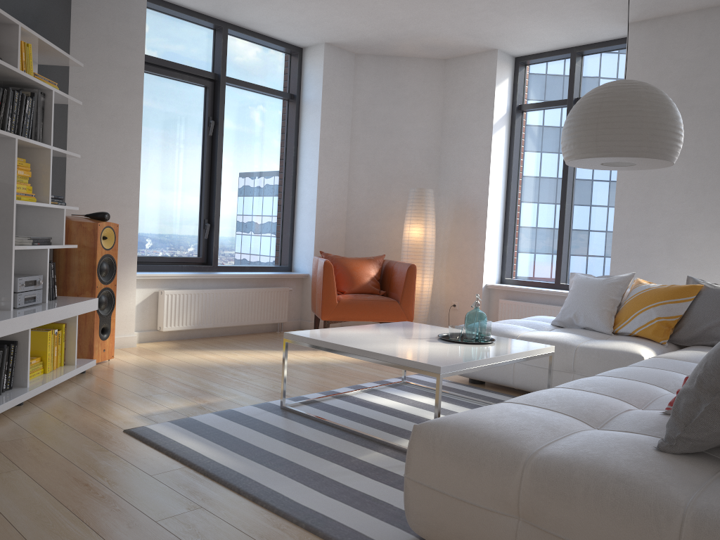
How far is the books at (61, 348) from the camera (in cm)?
400.2
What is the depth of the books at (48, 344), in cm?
397.5
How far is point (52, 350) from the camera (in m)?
3.849
